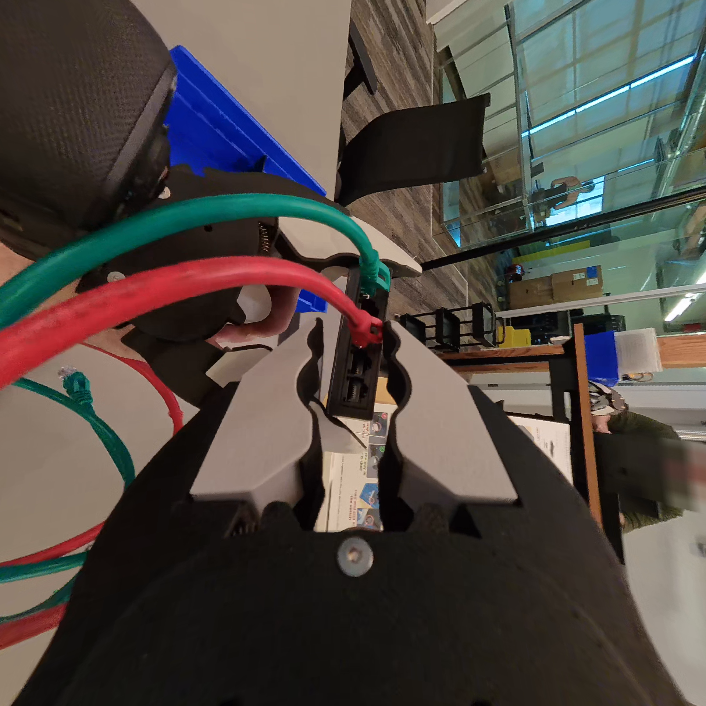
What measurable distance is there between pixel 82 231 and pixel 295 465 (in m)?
0.064

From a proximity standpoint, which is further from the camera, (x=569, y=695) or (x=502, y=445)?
(x=502, y=445)

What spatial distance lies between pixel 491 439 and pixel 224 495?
0.212 feet

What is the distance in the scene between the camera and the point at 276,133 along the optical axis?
64.1 cm

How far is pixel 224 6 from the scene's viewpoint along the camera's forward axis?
21.90 inches

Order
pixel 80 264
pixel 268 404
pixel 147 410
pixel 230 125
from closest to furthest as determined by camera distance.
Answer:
pixel 80 264, pixel 268 404, pixel 147 410, pixel 230 125

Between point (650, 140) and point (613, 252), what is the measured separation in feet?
5.509

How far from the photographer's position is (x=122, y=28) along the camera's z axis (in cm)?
5.0

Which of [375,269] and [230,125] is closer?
[375,269]

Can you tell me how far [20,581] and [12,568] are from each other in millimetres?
241

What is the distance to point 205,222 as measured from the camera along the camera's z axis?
0.075 meters

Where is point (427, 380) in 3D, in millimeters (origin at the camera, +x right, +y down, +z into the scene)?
(24, 9, 95)

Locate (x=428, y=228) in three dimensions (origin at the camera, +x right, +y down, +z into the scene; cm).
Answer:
(80.4, -132.1, 315.2)

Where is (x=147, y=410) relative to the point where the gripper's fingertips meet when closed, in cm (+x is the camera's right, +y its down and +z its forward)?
(-25.1, 8.5, 20.8)

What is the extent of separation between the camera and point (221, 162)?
1.503 ft

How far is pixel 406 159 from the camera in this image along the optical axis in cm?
98.3

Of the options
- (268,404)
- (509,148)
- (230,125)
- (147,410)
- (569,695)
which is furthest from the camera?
(509,148)

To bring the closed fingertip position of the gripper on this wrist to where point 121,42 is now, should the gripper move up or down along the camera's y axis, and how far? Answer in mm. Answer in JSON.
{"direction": "up", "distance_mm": 38}

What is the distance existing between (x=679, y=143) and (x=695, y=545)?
5.123 meters

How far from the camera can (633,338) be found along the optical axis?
120.7 centimetres

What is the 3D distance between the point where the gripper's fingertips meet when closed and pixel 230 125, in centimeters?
42.4

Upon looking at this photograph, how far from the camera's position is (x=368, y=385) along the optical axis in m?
0.149

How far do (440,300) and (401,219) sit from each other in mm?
1063

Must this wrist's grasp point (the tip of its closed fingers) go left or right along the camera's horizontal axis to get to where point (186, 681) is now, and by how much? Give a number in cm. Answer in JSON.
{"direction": "left", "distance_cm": 2.2}

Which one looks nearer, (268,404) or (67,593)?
(268,404)

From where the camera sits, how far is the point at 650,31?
3.704 meters

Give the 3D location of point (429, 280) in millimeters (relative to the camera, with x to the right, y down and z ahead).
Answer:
(803, -760, 3101)
